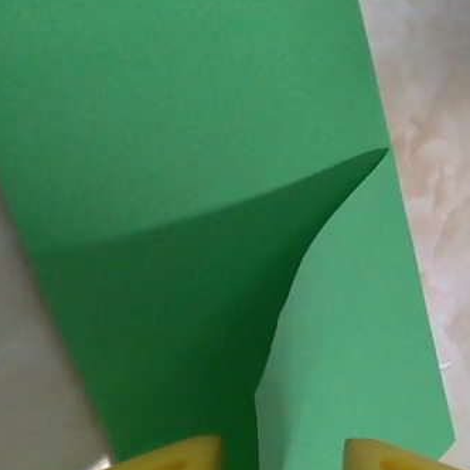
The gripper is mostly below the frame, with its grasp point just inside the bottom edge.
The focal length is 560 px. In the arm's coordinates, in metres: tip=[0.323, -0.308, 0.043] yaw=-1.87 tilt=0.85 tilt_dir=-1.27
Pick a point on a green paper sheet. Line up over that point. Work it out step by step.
Green paper sheet: at (164, 77)
Where the gripper would land: (197, 430)
Error right in the image ≈ -0.009 m
Error up in the image ≈ 0.069 m
Image right, in the arm's axes = (cos(yaw), sin(yaw)) = (cos(-1.87), sin(-1.87)) = (-0.295, -0.956)
Image up, in the arm's axes = (-sin(yaw), cos(yaw)) = (0.956, -0.295)
Move = error right · image right + error up · image up = -0.009 · (-0.295, -0.956) + 0.069 · (0.956, -0.295) = (0.069, -0.012) m
Goal = tip + move = (0.323, -0.308) + (0.069, -0.012) = (0.392, -0.320) m
Distance to move = √(0.069² + (-0.012)²) = 0.070 m
Already lined up (within 0.02 m)? 0.070 ≥ 0.02, so no
